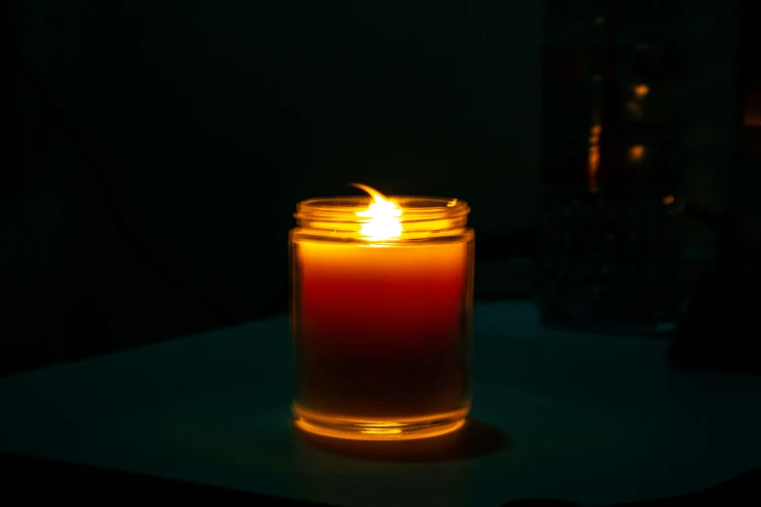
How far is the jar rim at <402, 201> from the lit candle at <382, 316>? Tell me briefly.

approx 2.6 in

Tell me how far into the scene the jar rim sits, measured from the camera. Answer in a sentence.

The camera is 22.8 in from the jar rim.

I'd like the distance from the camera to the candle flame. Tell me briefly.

21.1 in from the camera.

